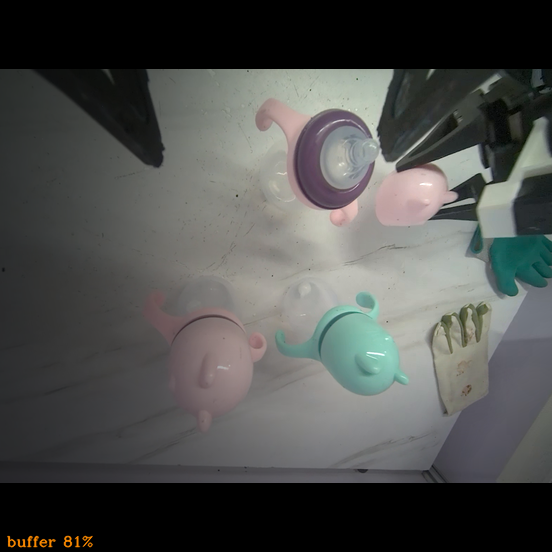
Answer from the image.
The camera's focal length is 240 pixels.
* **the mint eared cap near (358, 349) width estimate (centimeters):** 6.6
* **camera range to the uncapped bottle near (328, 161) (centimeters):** 17.4
